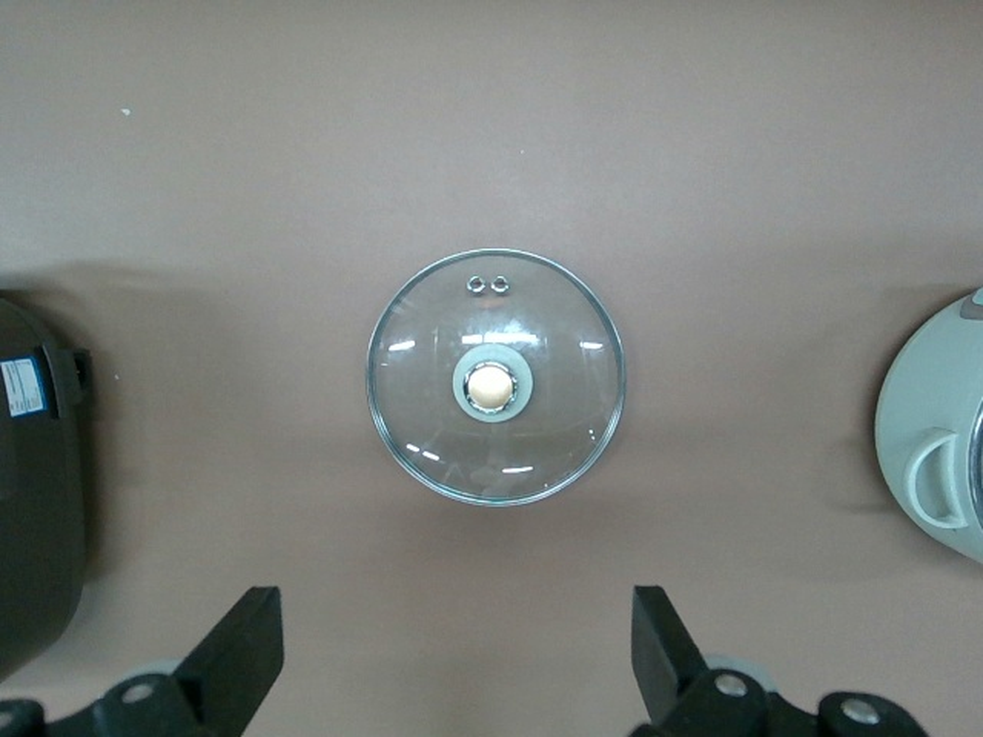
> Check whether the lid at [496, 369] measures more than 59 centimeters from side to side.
No.
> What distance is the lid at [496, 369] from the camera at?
20.0 inches.
